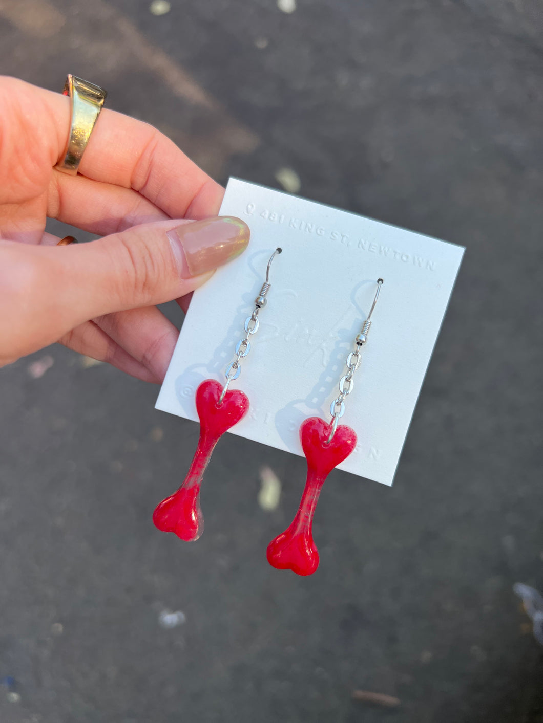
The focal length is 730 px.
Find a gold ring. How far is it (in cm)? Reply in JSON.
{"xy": [80, 120], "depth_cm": 17.8}
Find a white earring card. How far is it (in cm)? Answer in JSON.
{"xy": [317, 324], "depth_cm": 17.3}
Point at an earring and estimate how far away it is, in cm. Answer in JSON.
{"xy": [318, 467], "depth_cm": 16.8}
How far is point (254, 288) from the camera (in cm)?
17.4
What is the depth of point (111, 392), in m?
0.24
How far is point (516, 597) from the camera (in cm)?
23.1
